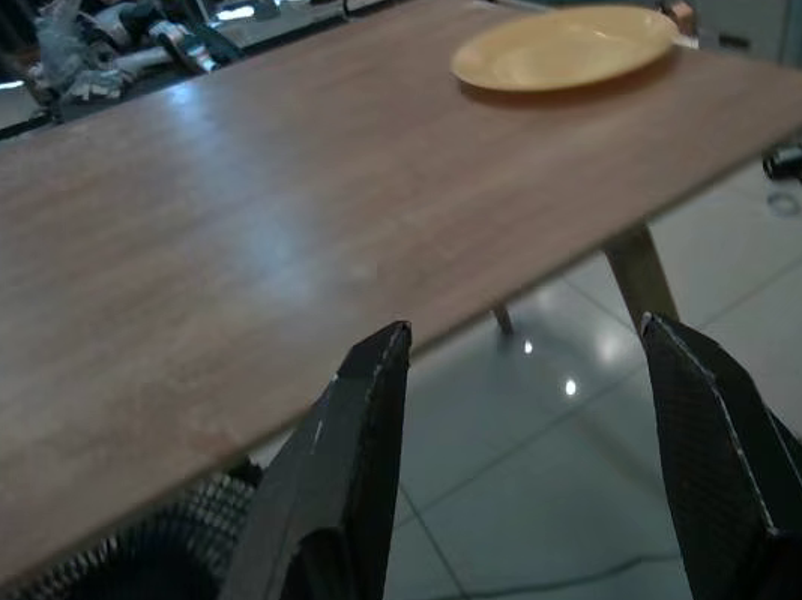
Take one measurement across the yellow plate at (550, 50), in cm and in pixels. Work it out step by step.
Physical span ≈ 21.0 cm
Edges: (451, 67), (676, 29)
Span in the image = √((676 − 451)² + (67 − 29)²) = 228 px
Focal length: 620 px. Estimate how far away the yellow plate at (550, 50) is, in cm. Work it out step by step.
Distance = focal length × physical span / span in the image = 620 × 21.0 / 228 = 57.1 cm
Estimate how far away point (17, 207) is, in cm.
55.8
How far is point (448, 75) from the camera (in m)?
0.61
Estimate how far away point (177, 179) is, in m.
0.54
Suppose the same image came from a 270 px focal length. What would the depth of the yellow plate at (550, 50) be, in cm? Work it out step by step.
Distance = focal length × physical span / span in the image = 270 × 21.0 / 228 = 24.9 cm
